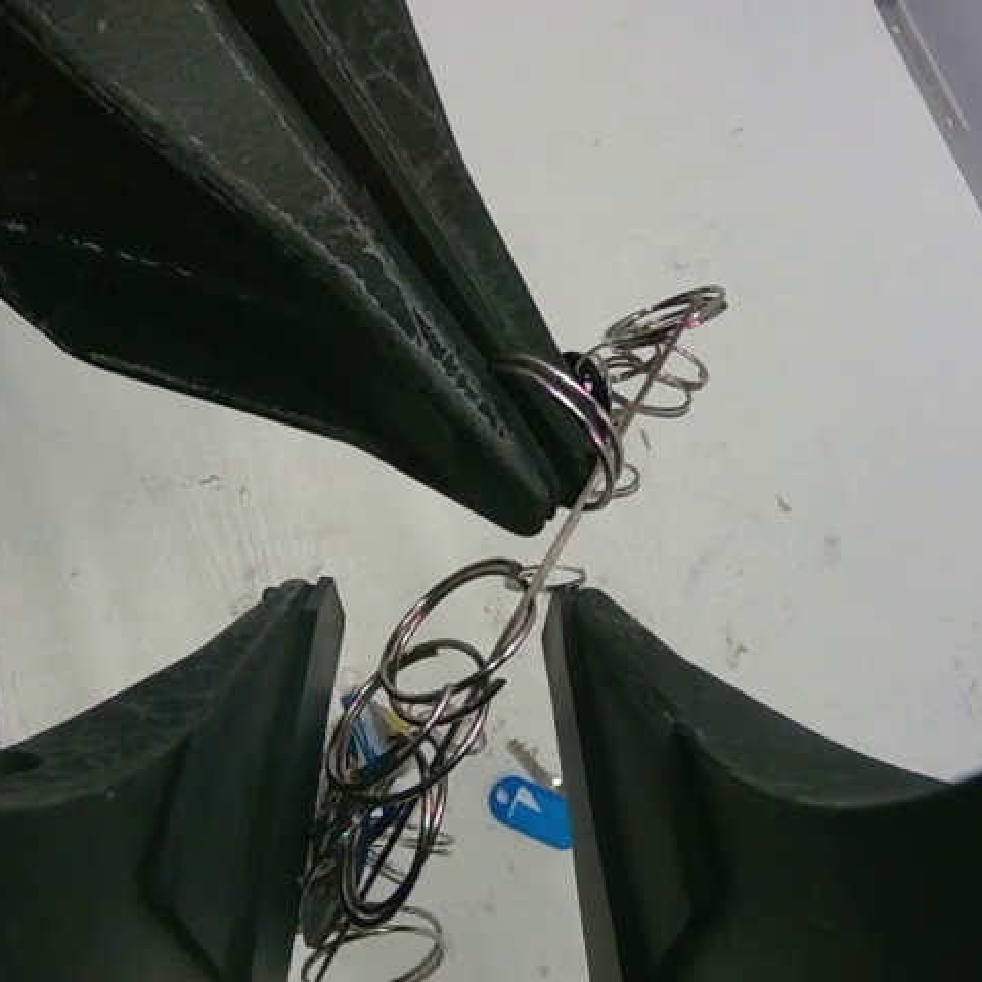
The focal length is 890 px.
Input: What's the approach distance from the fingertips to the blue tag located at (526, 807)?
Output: roughly 6.9 centimetres
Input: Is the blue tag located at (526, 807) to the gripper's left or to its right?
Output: right
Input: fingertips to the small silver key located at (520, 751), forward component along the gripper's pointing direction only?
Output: roughly 9.3 centimetres
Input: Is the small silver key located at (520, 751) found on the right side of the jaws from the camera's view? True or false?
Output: true
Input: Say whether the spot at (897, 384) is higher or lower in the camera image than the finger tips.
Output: higher
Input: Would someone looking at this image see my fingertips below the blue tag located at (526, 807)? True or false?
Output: false
